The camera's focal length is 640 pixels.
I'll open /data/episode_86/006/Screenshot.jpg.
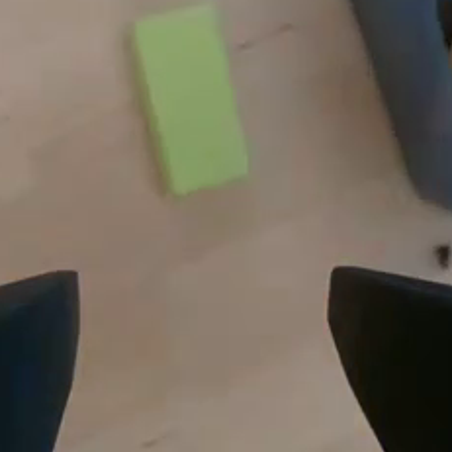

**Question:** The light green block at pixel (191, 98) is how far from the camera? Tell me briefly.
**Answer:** Its depth is about 21.5 centimeters.

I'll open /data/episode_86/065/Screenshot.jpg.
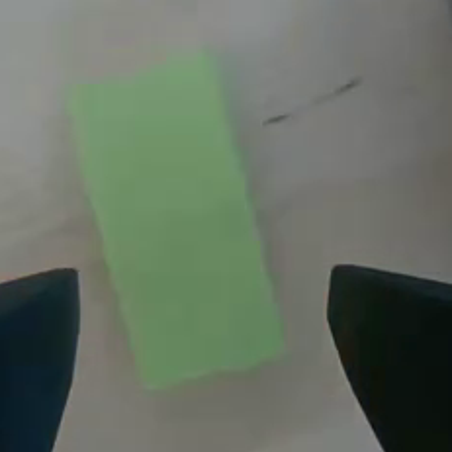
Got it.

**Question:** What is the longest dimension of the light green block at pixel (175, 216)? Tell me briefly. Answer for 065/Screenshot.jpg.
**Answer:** About 6.1 centimeters.

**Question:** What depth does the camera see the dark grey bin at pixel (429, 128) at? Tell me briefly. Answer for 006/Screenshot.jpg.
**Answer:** Depth: 22.1 centimeters.

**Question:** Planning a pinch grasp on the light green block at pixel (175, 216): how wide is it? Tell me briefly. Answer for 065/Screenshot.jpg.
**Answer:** Approximately 3.0 centimeters.

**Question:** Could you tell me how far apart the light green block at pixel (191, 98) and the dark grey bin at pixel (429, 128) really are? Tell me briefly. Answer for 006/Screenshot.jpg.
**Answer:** Roughly 8.5 centimeters in a straight line.

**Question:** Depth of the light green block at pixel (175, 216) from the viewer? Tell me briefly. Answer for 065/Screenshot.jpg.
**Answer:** It's about 12.2 centimeters away.

